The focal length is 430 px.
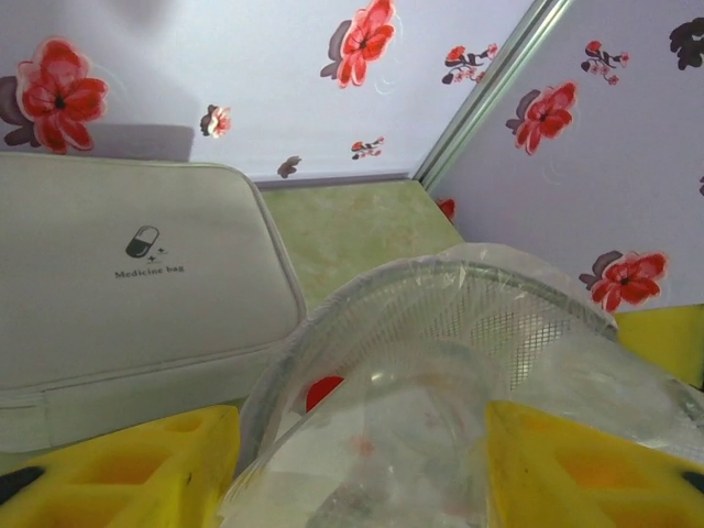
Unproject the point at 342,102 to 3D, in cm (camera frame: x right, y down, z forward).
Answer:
(-1.3, -21.9, 58.8)

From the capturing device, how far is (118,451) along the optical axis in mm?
75

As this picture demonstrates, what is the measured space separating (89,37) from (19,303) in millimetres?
236

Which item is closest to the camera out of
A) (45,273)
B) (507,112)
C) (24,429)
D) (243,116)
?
(24,429)

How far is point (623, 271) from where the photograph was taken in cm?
62.4

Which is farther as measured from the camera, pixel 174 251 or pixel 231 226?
pixel 231 226

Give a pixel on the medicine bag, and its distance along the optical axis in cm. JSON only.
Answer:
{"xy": [132, 297], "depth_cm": 33.3}

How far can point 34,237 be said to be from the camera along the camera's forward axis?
328mm

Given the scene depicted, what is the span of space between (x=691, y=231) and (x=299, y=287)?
516 mm

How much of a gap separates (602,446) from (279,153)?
58.1cm

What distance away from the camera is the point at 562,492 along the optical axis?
0.06 metres

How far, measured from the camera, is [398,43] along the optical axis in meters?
0.56

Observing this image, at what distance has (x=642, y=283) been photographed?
608 mm

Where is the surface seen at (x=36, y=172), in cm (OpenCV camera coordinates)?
(-26.5, -7.7, 36.0)

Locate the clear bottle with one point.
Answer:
(413,429)

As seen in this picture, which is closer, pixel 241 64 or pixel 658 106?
pixel 241 64

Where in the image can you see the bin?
(440, 281)

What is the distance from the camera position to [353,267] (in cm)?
59.4

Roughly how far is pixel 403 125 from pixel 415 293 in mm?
557

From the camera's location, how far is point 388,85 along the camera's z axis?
1.993 feet
